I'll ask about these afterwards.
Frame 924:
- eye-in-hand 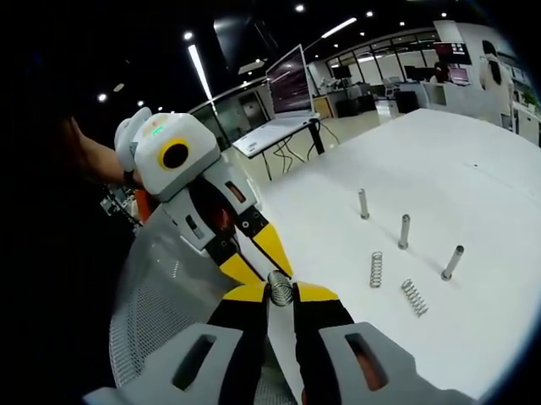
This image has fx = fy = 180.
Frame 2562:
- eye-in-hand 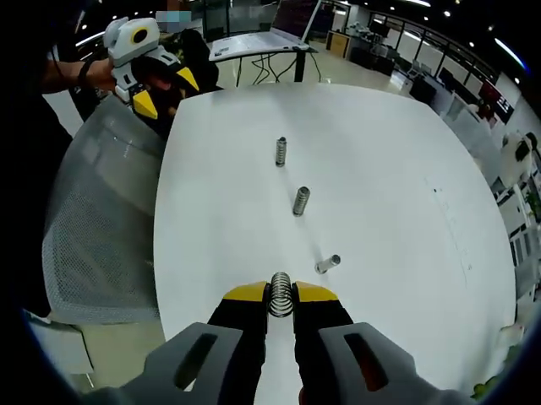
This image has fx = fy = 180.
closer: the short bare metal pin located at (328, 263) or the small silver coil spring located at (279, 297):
the small silver coil spring
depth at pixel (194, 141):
0.33m
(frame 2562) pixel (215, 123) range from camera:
0.36m
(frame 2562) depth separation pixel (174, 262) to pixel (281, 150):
0.05m
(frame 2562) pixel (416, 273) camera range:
0.22m
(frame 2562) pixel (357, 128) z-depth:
0.38m
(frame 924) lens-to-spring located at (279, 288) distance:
0.12m
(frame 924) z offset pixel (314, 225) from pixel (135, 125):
0.24m
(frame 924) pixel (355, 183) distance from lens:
0.39m
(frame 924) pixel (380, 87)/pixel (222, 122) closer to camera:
pixel (380, 87)
